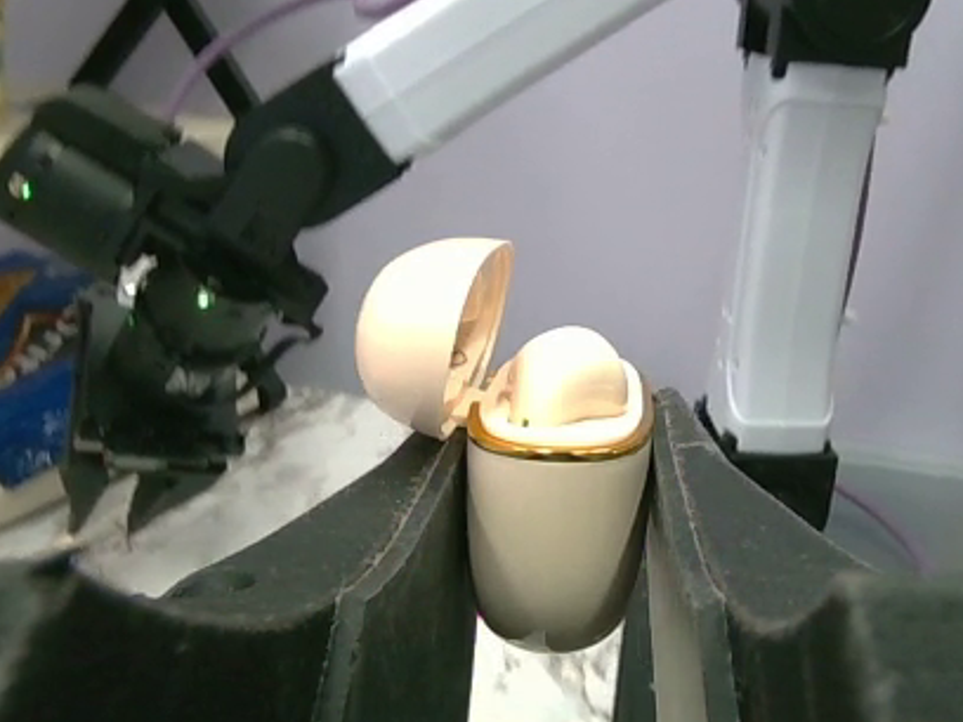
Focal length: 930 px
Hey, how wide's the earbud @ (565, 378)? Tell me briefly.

Best guess: 1.5 cm.

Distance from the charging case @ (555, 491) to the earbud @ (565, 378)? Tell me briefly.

Roughly 1.8 cm in a straight line.

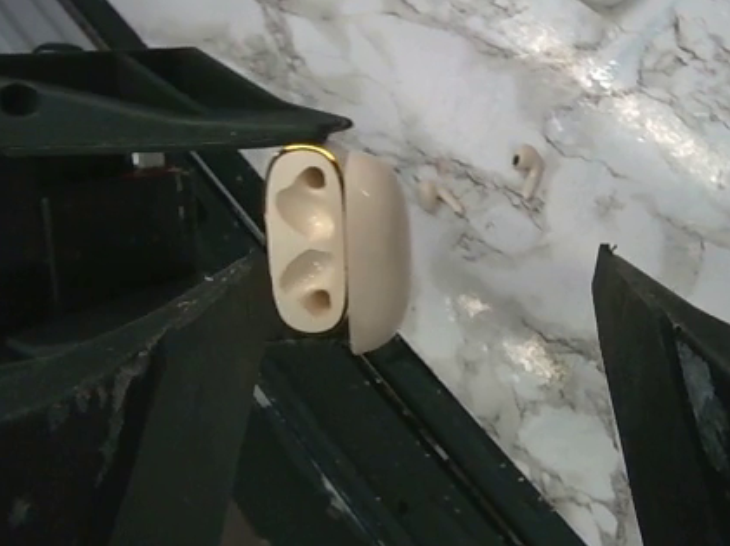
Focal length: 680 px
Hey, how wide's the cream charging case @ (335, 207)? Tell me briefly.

Best guess: 3.8 cm.

